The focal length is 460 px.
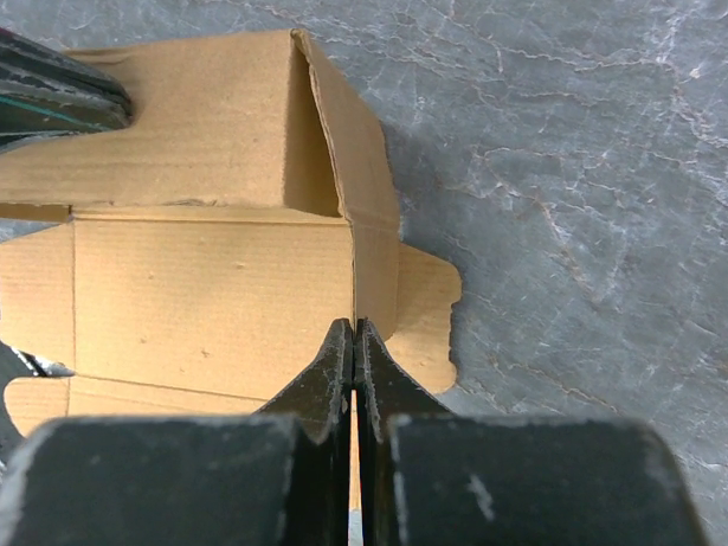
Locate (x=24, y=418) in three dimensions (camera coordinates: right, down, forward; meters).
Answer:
(-0.199, 0.085, 0.266)

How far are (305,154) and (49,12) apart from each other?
230 mm

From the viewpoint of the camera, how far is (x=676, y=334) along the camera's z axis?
0.622 ft

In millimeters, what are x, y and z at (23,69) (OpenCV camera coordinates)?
(-86, -51, 115)

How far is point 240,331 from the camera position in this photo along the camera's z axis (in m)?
0.231

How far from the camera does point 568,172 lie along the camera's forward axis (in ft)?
0.644

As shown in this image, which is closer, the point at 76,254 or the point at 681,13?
the point at 681,13

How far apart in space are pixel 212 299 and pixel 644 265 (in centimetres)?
19.8

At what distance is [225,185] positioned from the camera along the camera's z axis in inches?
5.14

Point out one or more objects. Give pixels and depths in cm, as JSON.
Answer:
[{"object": "box", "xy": [207, 299], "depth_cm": 23.3}]

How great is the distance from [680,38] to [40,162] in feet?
0.783

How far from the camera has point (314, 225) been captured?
0.720ft

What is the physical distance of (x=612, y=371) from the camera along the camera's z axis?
19.6 centimetres

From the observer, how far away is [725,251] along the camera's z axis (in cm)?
18.4

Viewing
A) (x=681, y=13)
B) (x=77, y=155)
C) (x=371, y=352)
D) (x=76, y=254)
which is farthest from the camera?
(x=76, y=254)

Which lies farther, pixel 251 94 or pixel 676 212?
pixel 676 212

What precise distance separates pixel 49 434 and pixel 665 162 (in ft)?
0.719

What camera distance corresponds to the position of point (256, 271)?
0.745ft
